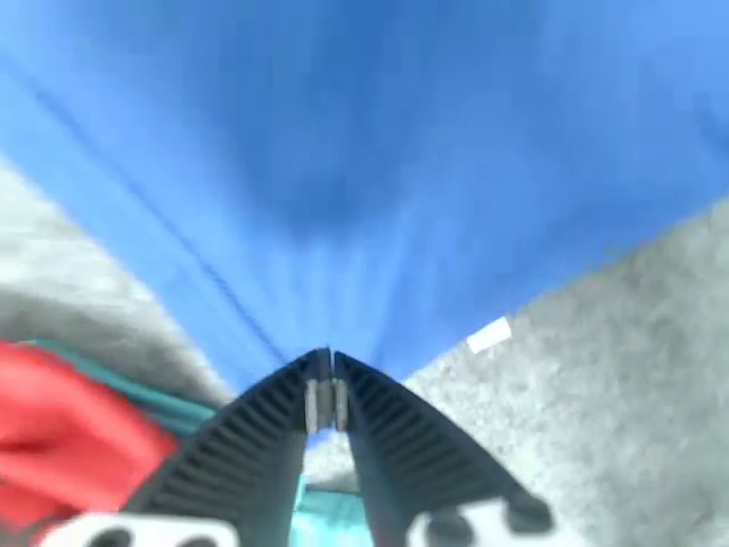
> Point (534, 519) is how far from the camera? Roughly is fine. Say it as you would aloud.
three inches
> Point (657, 416) is how far from the camera? Roughly is fine. Say it as you would aloud.
eight inches
> Point (166, 261) is how far from the camera? Roughly is fine. Say it as you would aloud.
six inches
> Point (358, 105) is how far from the camera? Roughly is fine. Say it as you would aloud.
five inches
> Point (182, 263) is how far from the camera? Roughly is fine. Say it as you would aloud.
six inches
> Point (687, 172) is how far from the camera? Roughly is fine. Say it as you would aloud.
six inches
> How far into the scene is point (588, 373), counting from the camera? Roughly is fine. Say it as you would aloud.
seven inches
> Please compute the straight-line distance between point (657, 416) and point (182, 263). Roughly is fine. Say it as you would aloud.
seven inches
